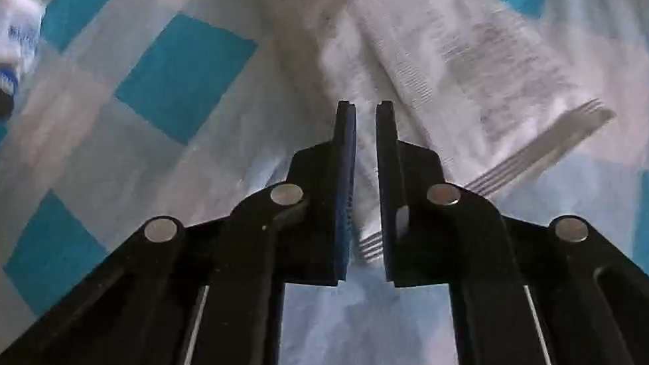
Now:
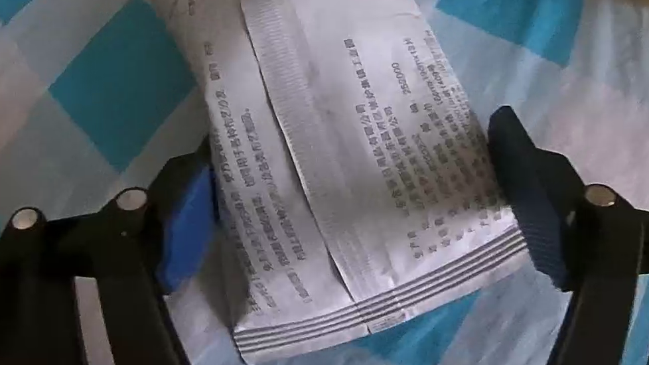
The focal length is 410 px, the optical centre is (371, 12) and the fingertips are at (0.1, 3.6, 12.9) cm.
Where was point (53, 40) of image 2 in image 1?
[111, 56]
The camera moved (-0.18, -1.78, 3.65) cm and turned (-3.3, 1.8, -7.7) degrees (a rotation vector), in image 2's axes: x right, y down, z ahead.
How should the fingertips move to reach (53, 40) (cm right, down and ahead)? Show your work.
In image 1: (111, 56)
Lens distortion: too large to triangulate
Estimated depth ≈ 13.7 cm
Right of the camera ≈ -13.7 cm
Down from the camera ≈ 1.2 cm
Offset = (right, down, depth) − fingertips = (-13.7, 1.2, 13.7) − (0.1, 3.6, 12.9) = (-13.8, -2.4, 0.8) cm
Is that point where the fingertips would close? no
